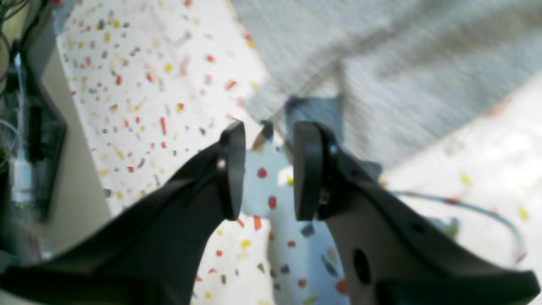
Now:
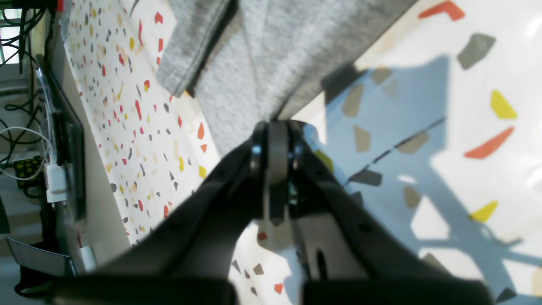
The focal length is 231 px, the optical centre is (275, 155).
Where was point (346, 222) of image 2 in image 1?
on the gripper
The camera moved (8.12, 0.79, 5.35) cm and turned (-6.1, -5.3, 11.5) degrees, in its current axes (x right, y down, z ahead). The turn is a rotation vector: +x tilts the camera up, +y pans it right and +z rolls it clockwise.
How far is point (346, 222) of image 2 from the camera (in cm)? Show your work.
In image 1: it moves with the camera, so can't triangulate
Depth by eye ~ 6.5 cm
